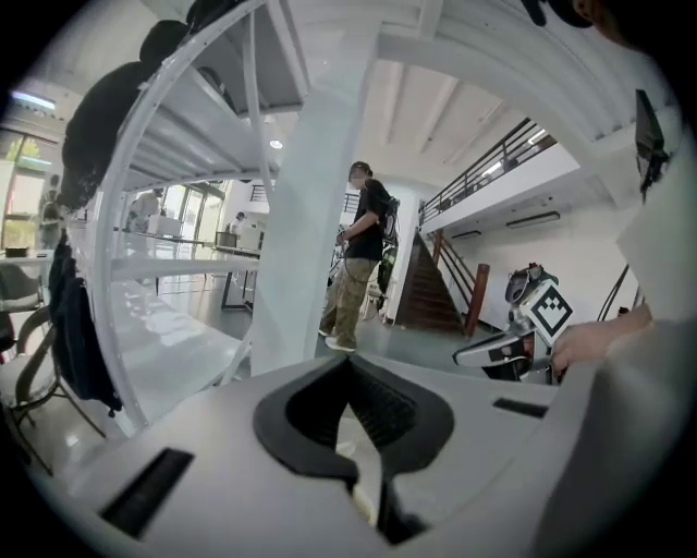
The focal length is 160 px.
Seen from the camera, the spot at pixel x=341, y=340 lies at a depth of 1.5 meters.
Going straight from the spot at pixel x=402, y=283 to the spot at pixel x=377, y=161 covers 5.3 meters.
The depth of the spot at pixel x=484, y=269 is 2.3 meters.
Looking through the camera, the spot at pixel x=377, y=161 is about 5.4 meters away.
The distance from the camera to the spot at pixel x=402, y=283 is 2.4 meters.
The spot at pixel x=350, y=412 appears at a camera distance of 0.8 meters.
